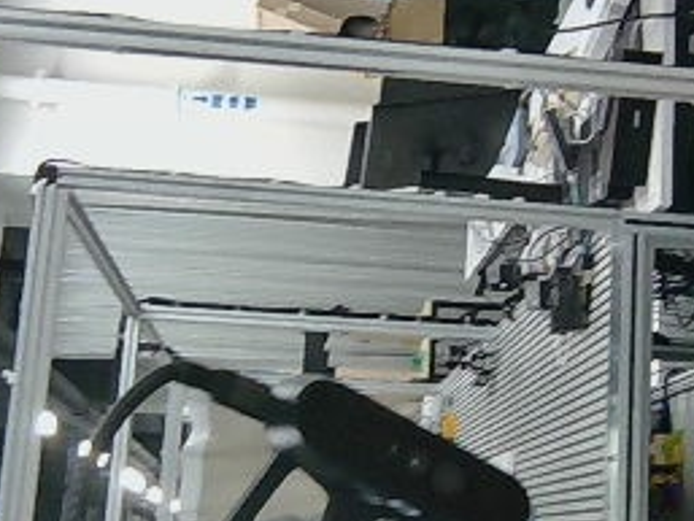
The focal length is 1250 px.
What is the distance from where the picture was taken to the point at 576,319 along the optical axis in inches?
87.33

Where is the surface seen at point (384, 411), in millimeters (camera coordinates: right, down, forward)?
(11, 45, 365)

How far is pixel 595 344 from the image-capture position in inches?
82.56

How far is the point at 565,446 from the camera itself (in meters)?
2.257

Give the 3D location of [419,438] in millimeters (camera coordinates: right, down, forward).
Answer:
(22, 53, 366)

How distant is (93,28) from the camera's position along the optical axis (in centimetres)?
150.7

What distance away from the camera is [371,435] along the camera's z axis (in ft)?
1.181

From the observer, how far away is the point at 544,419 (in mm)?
2466

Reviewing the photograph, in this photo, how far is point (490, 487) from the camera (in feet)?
1.217

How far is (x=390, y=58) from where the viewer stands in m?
1.547

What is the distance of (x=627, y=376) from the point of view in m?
1.959
